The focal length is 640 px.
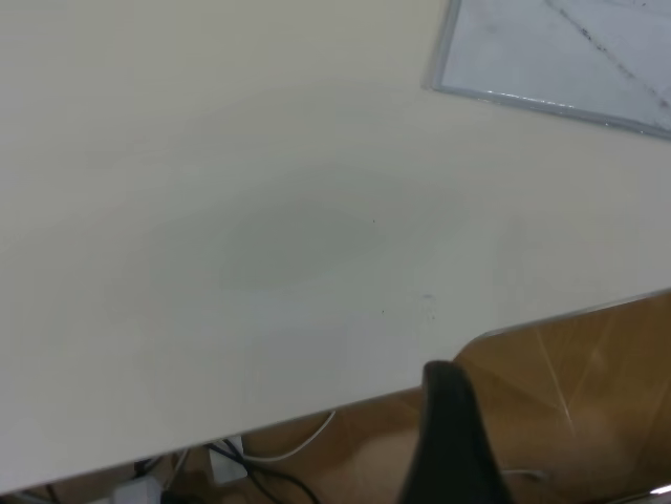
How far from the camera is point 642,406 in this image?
3.910ft

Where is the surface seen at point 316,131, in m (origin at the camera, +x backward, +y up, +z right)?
(-0.509, 0.101, -0.021)

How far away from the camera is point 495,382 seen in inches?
47.30

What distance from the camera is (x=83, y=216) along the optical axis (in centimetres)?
48.8

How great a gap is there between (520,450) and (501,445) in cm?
3.4

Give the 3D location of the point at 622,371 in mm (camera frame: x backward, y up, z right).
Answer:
(-1209, -208, 521)

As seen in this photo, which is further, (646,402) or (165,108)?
(646,402)

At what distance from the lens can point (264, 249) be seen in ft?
1.573

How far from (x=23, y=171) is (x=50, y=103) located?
61 millimetres

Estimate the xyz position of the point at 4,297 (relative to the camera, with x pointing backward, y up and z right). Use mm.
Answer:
(-470, -28, -244)

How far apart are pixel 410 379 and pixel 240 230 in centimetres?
38.2

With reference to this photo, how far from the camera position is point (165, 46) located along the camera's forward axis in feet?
1.751

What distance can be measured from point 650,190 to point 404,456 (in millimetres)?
466

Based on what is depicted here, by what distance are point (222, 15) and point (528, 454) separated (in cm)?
94.2

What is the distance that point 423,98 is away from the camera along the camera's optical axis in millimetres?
518

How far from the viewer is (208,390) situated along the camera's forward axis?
0.448 meters

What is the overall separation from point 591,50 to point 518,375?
0.791 metres

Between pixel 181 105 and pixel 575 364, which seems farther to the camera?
pixel 575 364

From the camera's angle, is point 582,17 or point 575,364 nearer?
point 582,17

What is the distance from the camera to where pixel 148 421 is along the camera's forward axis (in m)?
0.442

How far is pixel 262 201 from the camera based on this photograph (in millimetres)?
491
